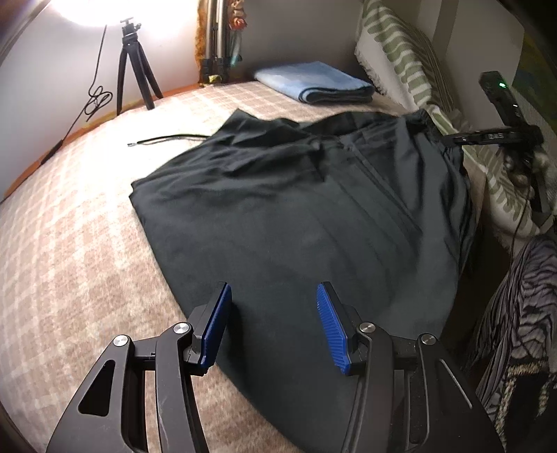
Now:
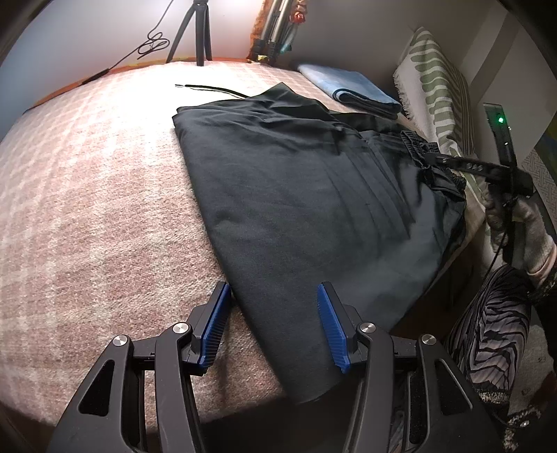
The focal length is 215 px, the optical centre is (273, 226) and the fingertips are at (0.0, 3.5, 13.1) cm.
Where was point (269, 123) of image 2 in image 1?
[235, 171]
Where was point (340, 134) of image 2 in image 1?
[319, 153]
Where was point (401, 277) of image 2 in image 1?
[418, 318]
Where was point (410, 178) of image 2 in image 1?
[408, 177]
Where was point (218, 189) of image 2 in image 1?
[196, 290]
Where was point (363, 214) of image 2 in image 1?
[366, 253]
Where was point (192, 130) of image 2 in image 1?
[151, 216]
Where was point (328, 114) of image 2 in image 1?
[299, 130]
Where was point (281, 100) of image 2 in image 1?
[242, 131]
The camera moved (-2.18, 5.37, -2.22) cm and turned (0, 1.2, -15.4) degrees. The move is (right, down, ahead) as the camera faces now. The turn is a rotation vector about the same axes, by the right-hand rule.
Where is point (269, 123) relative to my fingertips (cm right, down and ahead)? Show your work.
In image 1: (235, 171)
Lens distortion: too large to triangulate
Estimated depth ≈ 21.8 cm
Right of the camera ≈ -0.4 cm
Down from the camera ≈ -11.4 cm
From the fingertips = (right, down, depth) - fingertips = (-0.4, -11.4, 21.8) - (0.0, 3.5, 13.1) = (-0.4, -14.9, 8.7) cm
If I closed now, would that point be between the fingertips? no
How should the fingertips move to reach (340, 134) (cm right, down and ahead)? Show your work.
In image 1: (319, 153)
Lens distortion: too large to triangulate
Estimated depth ≈ 25.1 cm
Right of the camera ≈ 8.6 cm
Down from the camera ≈ -11.9 cm
From the fingertips = (right, down, depth) - fingertips = (8.6, -11.9, 25.1) - (0.0, 3.5, 13.1) = (8.6, -15.4, 12.0) cm
If I closed now, would that point be between the fingertips? no
